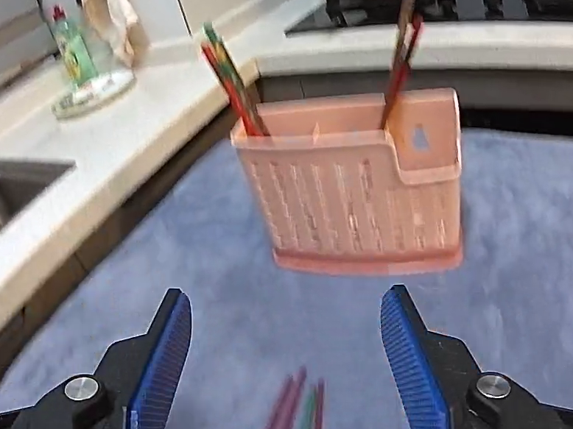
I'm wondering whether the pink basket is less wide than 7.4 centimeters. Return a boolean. False
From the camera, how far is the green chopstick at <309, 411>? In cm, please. 31.7
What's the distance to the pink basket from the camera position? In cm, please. 37.4
